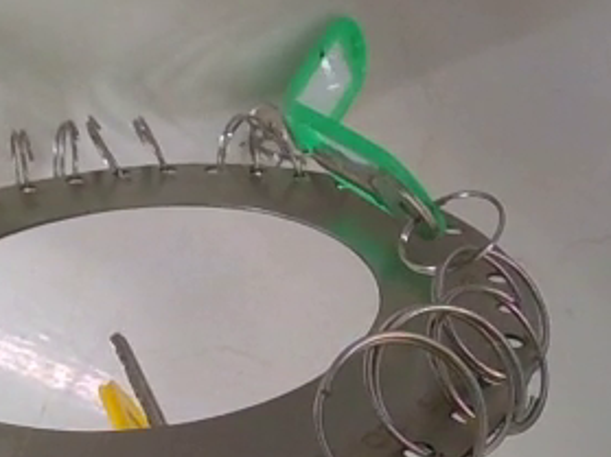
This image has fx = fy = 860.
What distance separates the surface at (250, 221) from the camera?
About 27.4 centimetres
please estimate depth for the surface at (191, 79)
About 24.9 centimetres
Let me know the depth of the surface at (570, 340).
About 36.1 centimetres
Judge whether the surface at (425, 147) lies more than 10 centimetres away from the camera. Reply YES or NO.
YES
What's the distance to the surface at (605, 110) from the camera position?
About 31.8 centimetres
